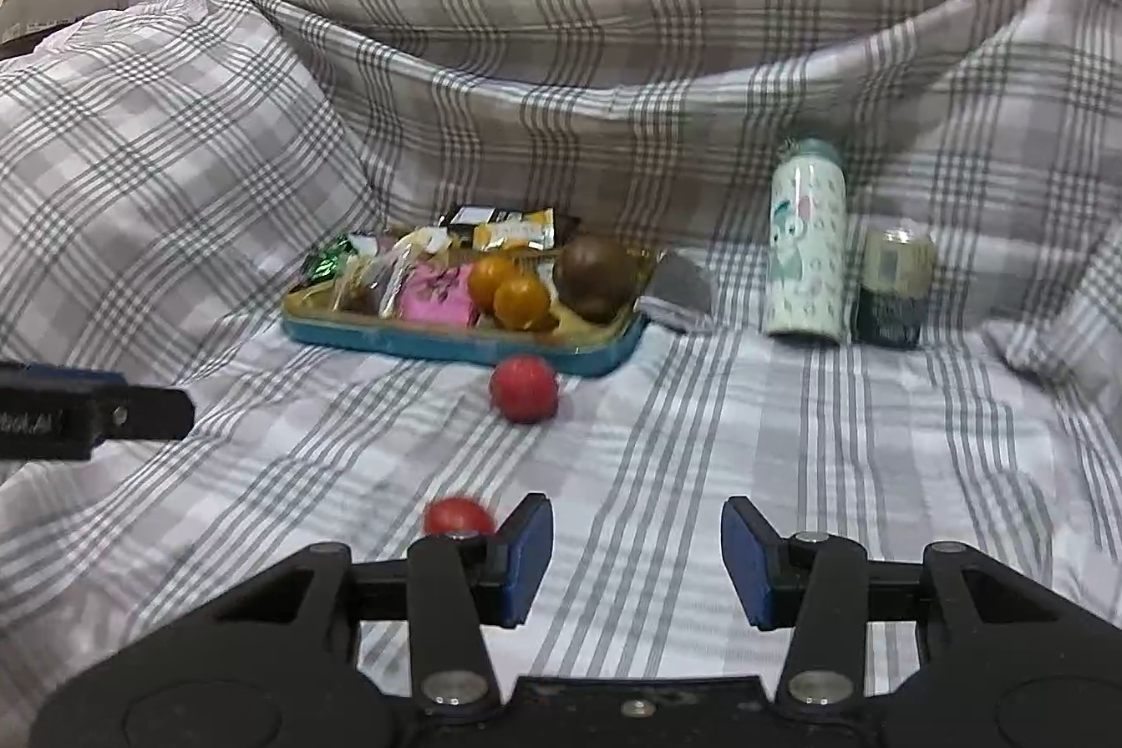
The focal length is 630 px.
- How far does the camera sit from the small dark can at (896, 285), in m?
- It's about 0.452 m away.
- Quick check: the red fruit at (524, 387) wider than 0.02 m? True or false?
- True.
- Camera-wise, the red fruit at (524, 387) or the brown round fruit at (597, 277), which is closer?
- The red fruit is closest.
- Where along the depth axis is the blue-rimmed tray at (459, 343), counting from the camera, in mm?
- Maybe 420 mm.
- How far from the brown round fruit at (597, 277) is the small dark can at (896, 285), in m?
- Just about 0.227 m.
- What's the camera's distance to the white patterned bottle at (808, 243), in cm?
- It's roughly 46.4 cm from the lens.
